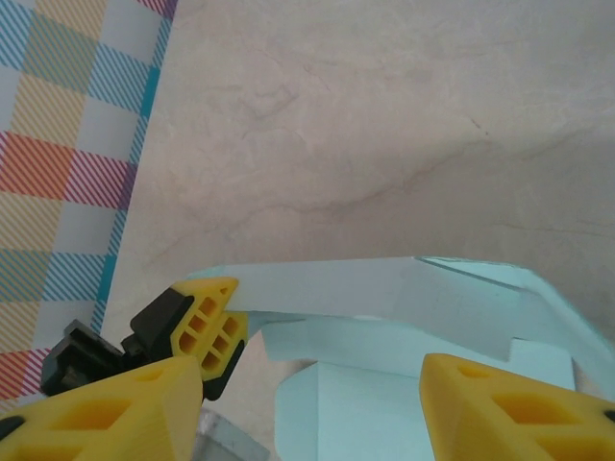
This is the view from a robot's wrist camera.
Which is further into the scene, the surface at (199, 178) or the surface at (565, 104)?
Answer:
surface at (199, 178)
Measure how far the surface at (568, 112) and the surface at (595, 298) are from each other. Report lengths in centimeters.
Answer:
11.4
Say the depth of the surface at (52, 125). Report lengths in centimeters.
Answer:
57.7
